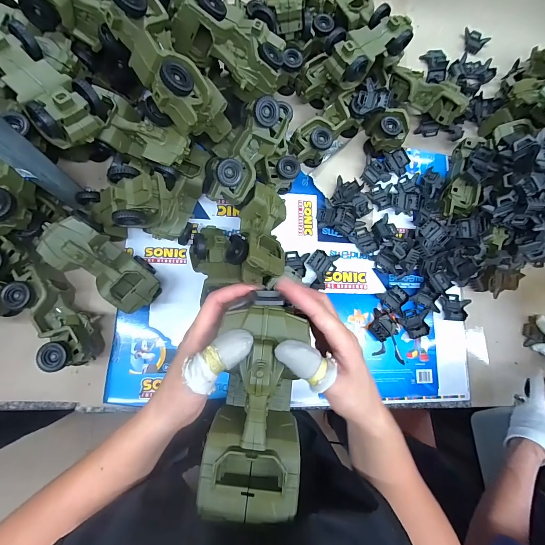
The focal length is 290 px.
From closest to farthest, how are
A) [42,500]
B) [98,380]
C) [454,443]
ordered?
[42,500] → [98,380] → [454,443]

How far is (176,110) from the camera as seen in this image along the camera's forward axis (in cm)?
41.8

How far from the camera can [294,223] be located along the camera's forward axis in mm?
607

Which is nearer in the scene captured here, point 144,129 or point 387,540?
point 387,540

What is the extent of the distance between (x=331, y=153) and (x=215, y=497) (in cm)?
63.4

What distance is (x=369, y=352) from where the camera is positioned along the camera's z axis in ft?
1.93

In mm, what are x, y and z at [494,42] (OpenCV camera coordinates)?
(537, -555, 706)

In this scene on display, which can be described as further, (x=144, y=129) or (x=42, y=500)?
(x=144, y=129)

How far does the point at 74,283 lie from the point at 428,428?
0.96 metres

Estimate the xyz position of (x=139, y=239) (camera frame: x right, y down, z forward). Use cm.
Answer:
(-25.3, -6.3, 55.4)

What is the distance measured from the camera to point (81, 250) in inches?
16.79

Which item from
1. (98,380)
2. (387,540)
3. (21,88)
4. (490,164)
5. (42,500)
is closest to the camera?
(387,540)

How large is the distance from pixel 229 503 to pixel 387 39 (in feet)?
2.38

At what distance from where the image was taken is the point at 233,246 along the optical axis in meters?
0.50

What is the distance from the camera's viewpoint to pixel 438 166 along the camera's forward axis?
2.214 ft

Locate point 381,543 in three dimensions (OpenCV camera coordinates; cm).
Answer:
(7.4, 18.5, 19.9)

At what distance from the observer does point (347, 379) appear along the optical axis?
0.24m

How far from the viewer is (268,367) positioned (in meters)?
0.23

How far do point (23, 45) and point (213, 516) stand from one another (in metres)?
0.58

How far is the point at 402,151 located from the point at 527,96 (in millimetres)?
242

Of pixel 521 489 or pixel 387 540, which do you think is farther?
pixel 521 489

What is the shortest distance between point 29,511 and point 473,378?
2.374ft

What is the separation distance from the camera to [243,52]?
481 mm
